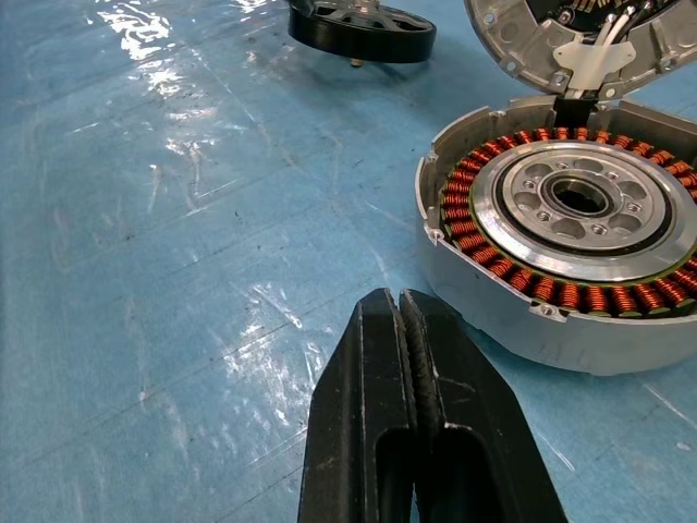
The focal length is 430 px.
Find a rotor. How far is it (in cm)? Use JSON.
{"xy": [359, 27], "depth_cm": 21.1}
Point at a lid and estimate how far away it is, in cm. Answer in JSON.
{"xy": [578, 33], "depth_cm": 14.0}
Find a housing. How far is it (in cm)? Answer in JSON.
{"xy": [566, 235], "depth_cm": 12.4}
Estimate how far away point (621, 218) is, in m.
0.12
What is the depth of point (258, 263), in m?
0.16
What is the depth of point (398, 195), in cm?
18.0
